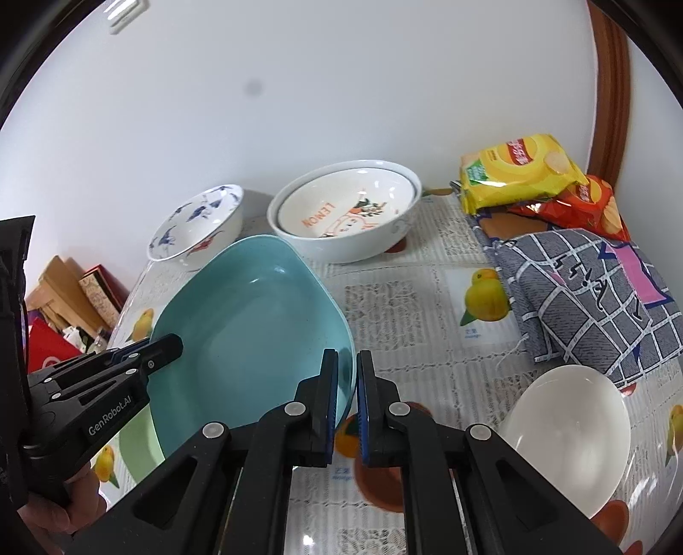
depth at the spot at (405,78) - 28.3 centimeters.
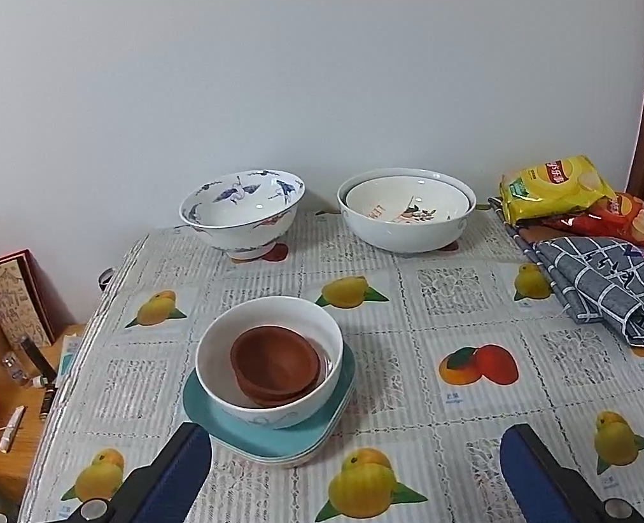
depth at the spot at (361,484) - 27.3 centimeters.
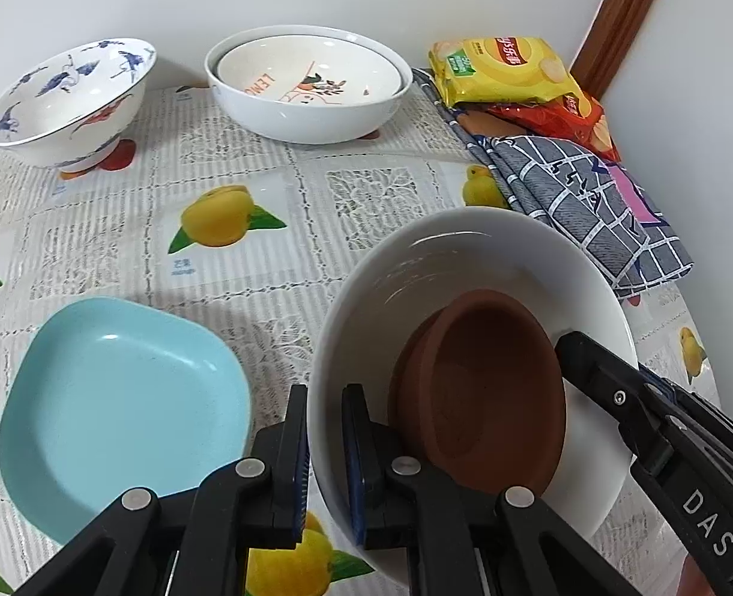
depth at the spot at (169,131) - 29.9 centimeters.
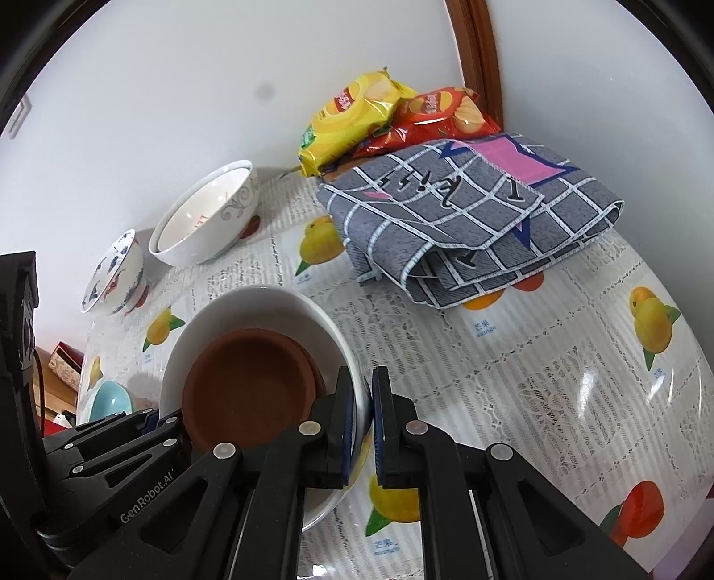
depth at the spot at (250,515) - 4.3 centimeters.
